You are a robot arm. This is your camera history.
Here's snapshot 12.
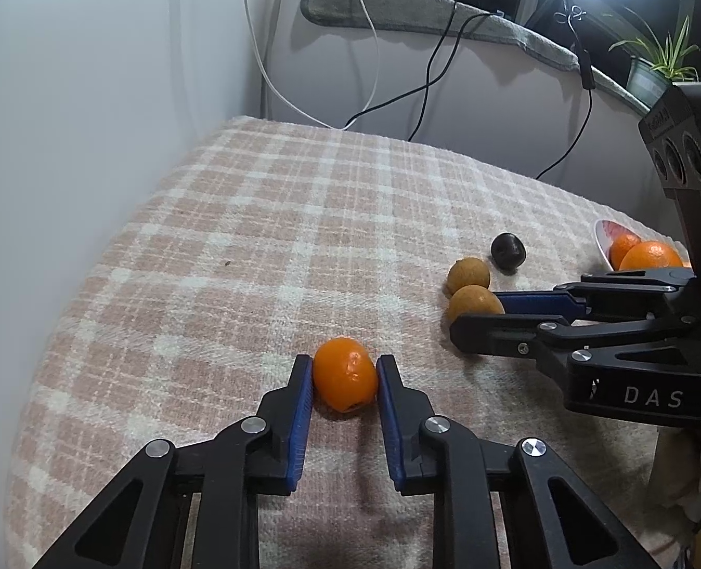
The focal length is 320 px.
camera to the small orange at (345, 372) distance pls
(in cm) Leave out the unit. 10.7
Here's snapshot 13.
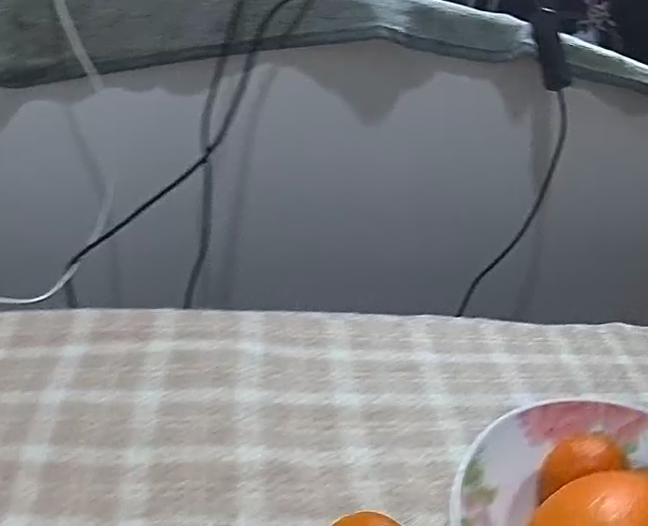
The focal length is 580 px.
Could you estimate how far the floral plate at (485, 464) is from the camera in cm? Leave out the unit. 20.4
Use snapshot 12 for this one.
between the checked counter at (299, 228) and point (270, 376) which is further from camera checked counter at (299, 228)
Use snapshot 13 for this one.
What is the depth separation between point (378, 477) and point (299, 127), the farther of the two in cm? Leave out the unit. 22.2
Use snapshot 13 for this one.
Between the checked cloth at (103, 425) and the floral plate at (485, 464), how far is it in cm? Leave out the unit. 16.6
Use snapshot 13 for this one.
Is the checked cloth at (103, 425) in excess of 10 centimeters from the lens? yes
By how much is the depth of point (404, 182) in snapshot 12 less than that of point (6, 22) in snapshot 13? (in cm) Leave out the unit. 11.6
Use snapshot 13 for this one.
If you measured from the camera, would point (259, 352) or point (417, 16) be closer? point (259, 352)
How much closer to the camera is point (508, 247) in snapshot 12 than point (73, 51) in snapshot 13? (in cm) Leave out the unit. 19.7
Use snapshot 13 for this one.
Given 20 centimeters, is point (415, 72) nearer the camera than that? no
